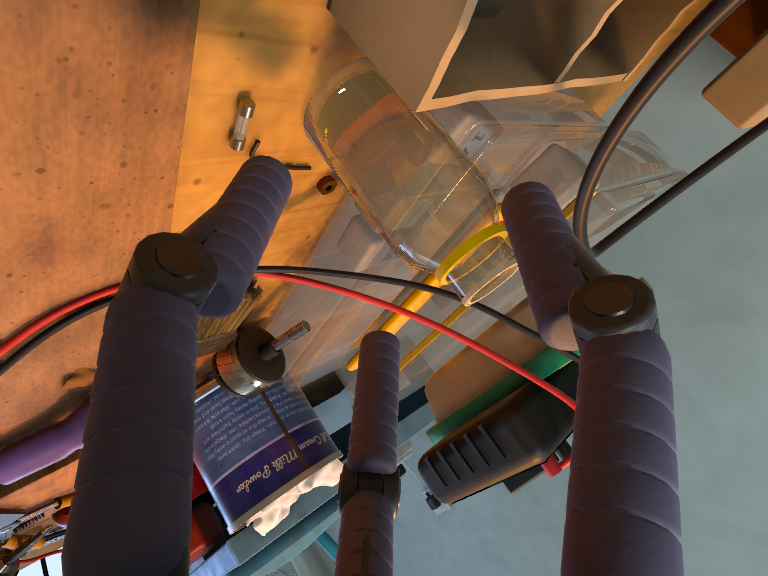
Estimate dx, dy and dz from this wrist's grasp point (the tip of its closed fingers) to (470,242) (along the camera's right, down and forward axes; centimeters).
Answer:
(2.7, -1.0, 2.6)

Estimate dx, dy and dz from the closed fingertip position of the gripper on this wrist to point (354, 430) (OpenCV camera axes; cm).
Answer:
(-1.0, 4.6, 0.3)

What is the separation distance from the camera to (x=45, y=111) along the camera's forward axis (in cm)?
12.0

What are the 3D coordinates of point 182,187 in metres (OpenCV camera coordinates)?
(-0.078, -0.039, 0.180)

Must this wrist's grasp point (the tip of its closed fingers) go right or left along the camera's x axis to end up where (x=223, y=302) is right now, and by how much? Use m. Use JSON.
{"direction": "left", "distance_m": 0.032}

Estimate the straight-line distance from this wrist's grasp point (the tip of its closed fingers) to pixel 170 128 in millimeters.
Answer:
84

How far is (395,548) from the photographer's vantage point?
172.1 centimetres

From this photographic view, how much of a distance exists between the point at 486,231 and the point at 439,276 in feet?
0.075

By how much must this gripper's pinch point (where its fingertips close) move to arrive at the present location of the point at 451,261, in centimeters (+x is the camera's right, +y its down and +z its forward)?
(2.1, -0.4, 2.9)

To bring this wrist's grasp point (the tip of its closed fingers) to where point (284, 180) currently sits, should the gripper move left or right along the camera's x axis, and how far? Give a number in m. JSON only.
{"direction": "left", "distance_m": 0.027}

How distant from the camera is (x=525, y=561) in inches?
50.58

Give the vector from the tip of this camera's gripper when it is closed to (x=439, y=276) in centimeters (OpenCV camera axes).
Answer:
(1.8, 0.1, 3.6)

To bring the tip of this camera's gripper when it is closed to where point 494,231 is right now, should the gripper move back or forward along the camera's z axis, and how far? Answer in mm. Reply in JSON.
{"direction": "forward", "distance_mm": 29}

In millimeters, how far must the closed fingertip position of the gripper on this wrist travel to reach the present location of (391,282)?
101

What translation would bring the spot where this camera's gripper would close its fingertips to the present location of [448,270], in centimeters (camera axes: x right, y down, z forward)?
(2.1, -0.1, 3.1)

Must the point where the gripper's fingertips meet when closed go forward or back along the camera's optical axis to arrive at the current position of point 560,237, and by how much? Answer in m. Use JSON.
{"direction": "back", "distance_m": 0.030}

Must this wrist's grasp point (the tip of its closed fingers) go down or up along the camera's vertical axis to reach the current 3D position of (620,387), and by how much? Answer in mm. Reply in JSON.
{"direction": "down", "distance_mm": 20}

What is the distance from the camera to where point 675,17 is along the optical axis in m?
0.199
